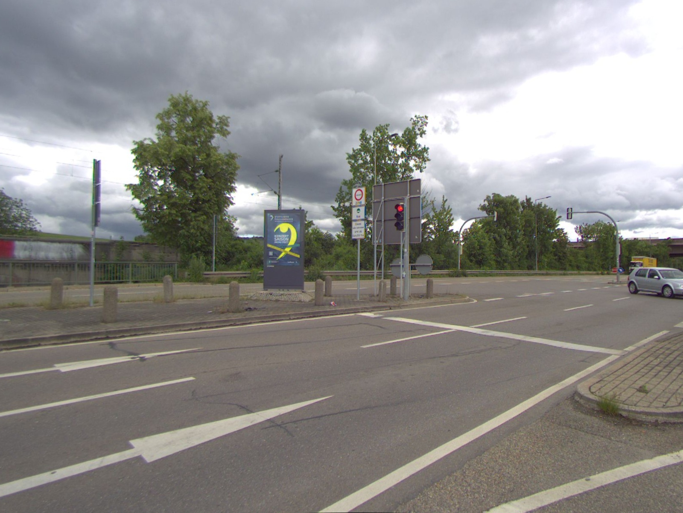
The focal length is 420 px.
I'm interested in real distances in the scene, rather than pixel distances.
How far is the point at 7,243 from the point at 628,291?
33.2 m

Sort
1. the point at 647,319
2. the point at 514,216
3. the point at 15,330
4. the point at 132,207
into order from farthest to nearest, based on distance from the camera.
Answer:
the point at 514,216, the point at 132,207, the point at 647,319, the point at 15,330

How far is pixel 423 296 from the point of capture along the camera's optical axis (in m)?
14.9

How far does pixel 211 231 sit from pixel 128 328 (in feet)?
55.5

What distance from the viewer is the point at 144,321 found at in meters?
8.51

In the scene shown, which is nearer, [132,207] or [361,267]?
[132,207]

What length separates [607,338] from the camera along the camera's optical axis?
7972 mm

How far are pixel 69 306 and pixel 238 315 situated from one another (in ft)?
14.2

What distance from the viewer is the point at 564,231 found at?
70.0 meters

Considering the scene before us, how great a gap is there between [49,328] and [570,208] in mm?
40599

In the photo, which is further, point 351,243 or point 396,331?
point 351,243

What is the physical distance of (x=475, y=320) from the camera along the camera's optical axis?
10.0 meters

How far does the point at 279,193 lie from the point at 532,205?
137 feet

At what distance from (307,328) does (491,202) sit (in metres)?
50.4

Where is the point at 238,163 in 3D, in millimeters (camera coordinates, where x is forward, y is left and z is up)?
(25350, 6117, 5315)

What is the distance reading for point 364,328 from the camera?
880 centimetres

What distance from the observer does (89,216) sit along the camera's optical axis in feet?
37.4

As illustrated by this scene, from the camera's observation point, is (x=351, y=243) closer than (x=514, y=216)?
Yes

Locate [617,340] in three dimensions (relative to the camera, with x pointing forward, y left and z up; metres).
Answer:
(7.88, -5.34, -1.55)

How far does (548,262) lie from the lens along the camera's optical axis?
2707 inches

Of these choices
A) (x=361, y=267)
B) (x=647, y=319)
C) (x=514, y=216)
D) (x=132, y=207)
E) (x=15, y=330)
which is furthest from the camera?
(x=514, y=216)

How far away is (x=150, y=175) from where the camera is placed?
78.4 ft

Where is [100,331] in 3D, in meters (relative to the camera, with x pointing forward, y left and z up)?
(7.78, 4.34, -1.30)
